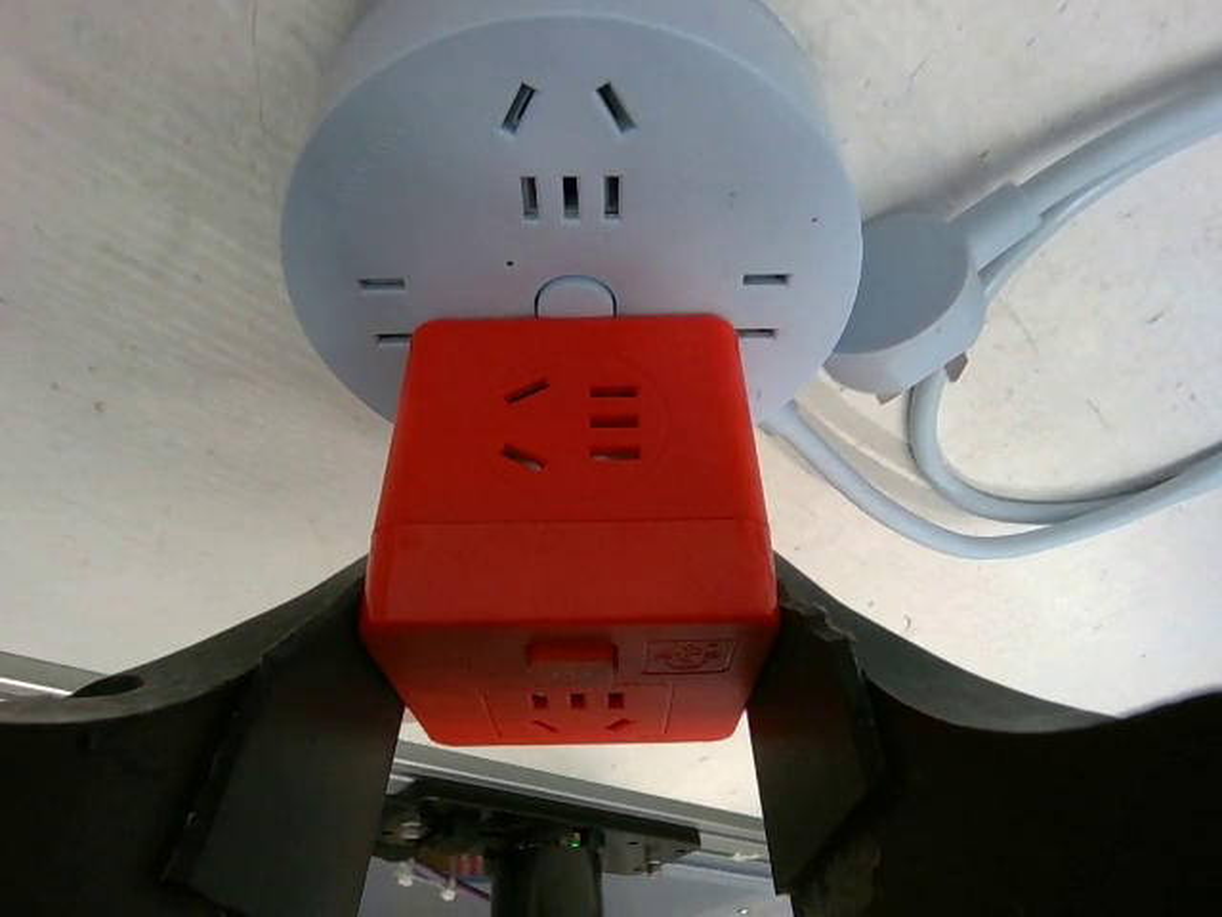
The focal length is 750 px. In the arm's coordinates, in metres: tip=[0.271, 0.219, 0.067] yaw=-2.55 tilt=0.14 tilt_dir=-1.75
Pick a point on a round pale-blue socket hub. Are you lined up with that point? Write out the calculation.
Round pale-blue socket hub: pixel (556, 155)
Spot straight below the gripper: (580, 552)
Error right in the image ~ -0.001 m
Error up in the image ~ 0.073 m
Image right, in the arm's axes = (cos(yaw), sin(yaw)) = (cos(-2.55), sin(-2.55)) = (-0.830, -0.558)
Image up, in the arm's axes = (-sin(yaw), cos(yaw)) = (0.558, -0.830)
Move = error right * image right + error up * image up = -0.001 * (-0.830, -0.558) + 0.073 * (0.558, -0.830) = (0.042, -0.060) m
Goal = tip + move = (0.271, 0.219) + (0.042, -0.060) = (0.313, 0.159) m
Length of the move = sqrt(0.042**2 + (-0.060)**2) = 0.073 m
Lined up (within 0.02 m)? 0.073 >= 0.02, so no
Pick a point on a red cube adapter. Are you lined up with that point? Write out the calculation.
Red cube adapter: pixel (569, 497)
Spot straight below the gripper: (580, 552)
Error right in the image ~ -0.002 m
Error up in the image ~ 0.036 m
Image right, in the arm's axes = (cos(yaw), sin(yaw)) = (cos(-2.55), sin(-2.55)) = (-0.830, -0.558)
Image up, in the arm's axes = (-sin(yaw), cos(yaw)) = (0.558, -0.830)
Move = error right * image right + error up * image up = -0.002 * (-0.830, -0.558) + 0.036 * (0.558, -0.830) = (0.022, -0.029) m
Goal = tip + move = (0.271, 0.219) + (0.022, -0.029) = (0.293, 0.190) m
Length of the move = sqrt(0.022**2 + (-0.029)**2) = 0.036 m
Lined up (within 0.02 m)? 0.036 >= 0.02, so no
